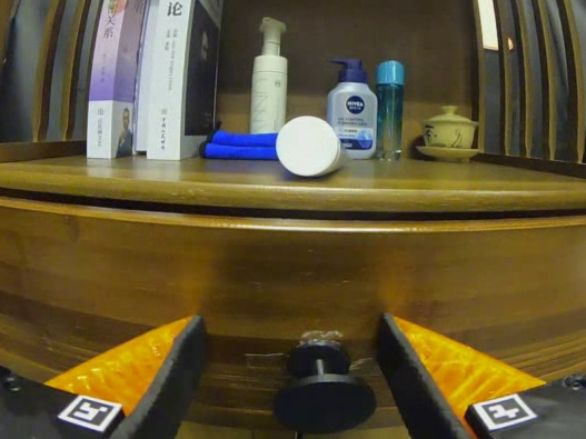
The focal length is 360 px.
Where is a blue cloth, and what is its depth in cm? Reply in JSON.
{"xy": [241, 150], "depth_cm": 36.8}
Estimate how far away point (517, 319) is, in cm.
15.2
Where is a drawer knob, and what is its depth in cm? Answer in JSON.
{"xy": [324, 391], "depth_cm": 10.9}
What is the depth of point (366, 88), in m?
0.432
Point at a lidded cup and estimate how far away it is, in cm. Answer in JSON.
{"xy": [449, 130], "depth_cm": 44.5}
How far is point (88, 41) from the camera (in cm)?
34.1
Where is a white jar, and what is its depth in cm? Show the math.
Position in the image: (309, 146)
Edges: (280, 162), (335, 134)
Apparent size = sqrt((335 - 280)^2 + (162 - 134)^2) = 62 px
True size: about 3.7 cm
Distance = focal length * true size / apparent size = 360 * 3.7 / 62 = 21.5 cm
